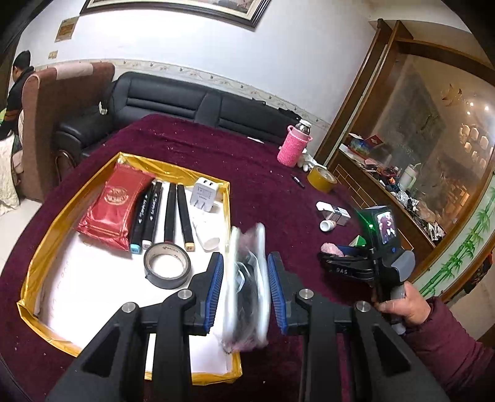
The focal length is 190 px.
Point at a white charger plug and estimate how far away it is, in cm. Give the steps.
Location: (204, 192)
Opposite edges: (192, 190), (215, 198)
Size in the image = sqrt((215 - 192)^2 + (198 - 190)^2) = 24 px
Real size: about 4.2 cm
Distance from the camera = focal length * real size / size in the image = 190 * 4.2 / 24 = 33.2 cm
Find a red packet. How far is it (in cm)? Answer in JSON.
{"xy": [113, 205], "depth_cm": 21.4}
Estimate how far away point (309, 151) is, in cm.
206.2
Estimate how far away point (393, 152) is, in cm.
118.1
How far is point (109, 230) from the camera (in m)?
0.193
